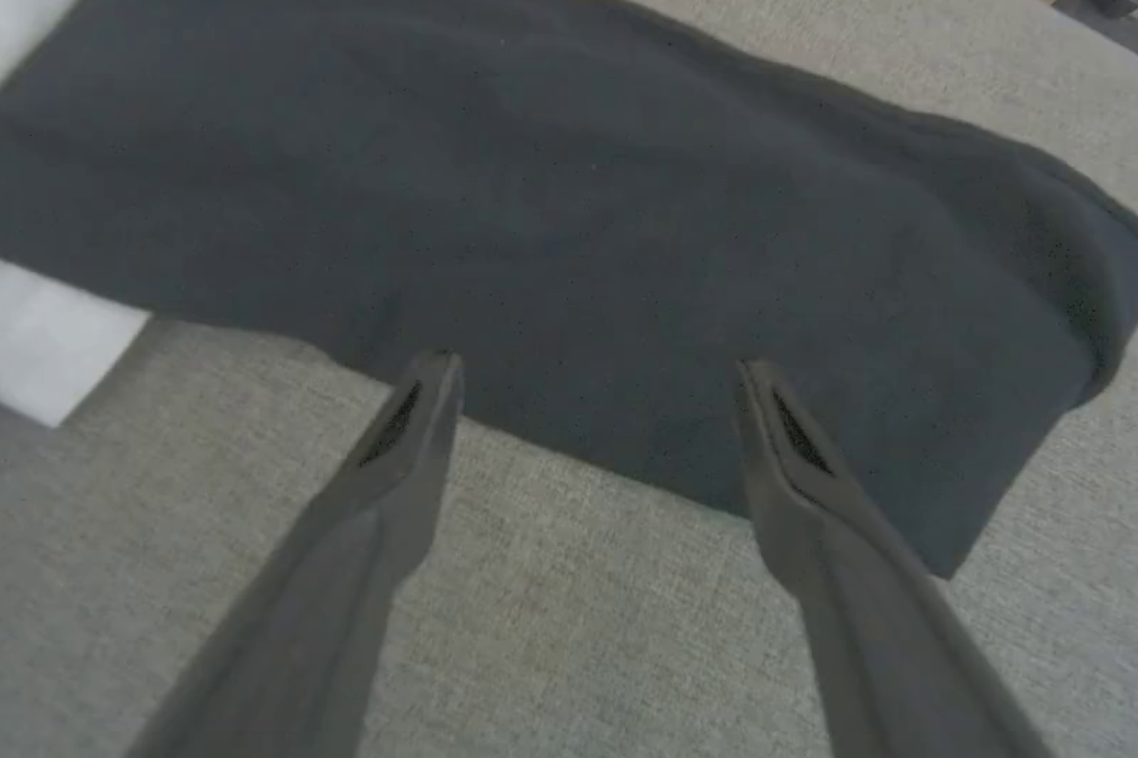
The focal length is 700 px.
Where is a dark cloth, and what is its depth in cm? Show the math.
Location: (345, 139)
Opposite edges: (57, 28), (1061, 412)
Size in pixels = √((1061 - 57)² + (412 - 28)²) = 1075 px
True size ≈ 25.1 cm
Depth = focal length · true size / size in pixels = 700 · 25.1 / 1075 = 16.3 cm
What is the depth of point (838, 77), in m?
0.193
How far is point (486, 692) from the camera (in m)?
0.128
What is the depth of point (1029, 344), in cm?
16.5
